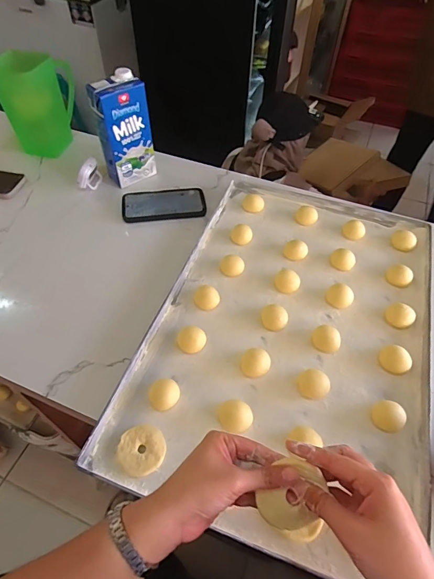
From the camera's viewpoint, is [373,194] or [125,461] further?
[373,194]

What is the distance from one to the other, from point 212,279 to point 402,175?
1.21 metres

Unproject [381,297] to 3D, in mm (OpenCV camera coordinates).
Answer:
(280, 14, 620)

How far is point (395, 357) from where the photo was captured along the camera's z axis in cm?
53.6

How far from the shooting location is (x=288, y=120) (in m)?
1.19

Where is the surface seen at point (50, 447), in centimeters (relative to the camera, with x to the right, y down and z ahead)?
(-43.6, 41.4, 95.7)

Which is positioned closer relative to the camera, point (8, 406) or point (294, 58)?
point (8, 406)

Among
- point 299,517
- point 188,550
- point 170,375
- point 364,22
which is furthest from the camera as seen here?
point 364,22

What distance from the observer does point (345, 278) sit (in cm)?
64.5

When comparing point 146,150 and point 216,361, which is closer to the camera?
point 216,361

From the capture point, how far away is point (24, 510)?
3.880ft

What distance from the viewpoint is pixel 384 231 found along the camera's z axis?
0.71m

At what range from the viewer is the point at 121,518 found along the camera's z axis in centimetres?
30.2

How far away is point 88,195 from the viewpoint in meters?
0.77

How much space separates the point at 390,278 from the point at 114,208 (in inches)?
21.31

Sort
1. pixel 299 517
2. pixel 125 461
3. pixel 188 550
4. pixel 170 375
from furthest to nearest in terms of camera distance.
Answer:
pixel 188 550 → pixel 170 375 → pixel 125 461 → pixel 299 517

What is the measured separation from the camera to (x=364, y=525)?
279 millimetres

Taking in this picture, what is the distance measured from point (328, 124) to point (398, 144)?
0.48 meters

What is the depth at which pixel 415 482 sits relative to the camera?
0.45 meters

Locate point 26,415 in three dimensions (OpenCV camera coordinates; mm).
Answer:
(-359, 237, 688)

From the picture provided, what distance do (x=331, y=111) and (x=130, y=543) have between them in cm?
224.3

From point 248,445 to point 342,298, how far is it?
0.34m

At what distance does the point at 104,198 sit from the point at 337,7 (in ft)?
7.16
